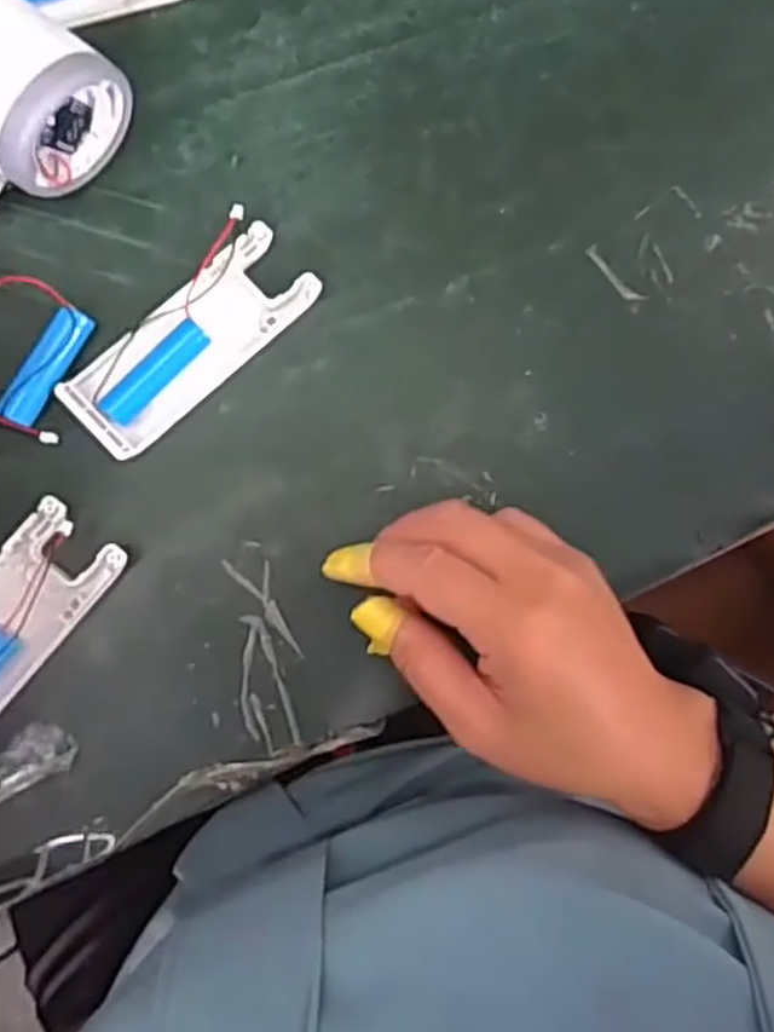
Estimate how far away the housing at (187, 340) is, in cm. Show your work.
Edges: (106, 453), (312, 273)
True span ~ 11.2 cm
Span in the image = sqrt((312 - 106)**2 + (453 - 273)**2) = 274 px
Focal length ~ 860 px
Distance from the camera = focal length * true span / span in the image = 860 * 11.2 / 274 = 35.2 cm
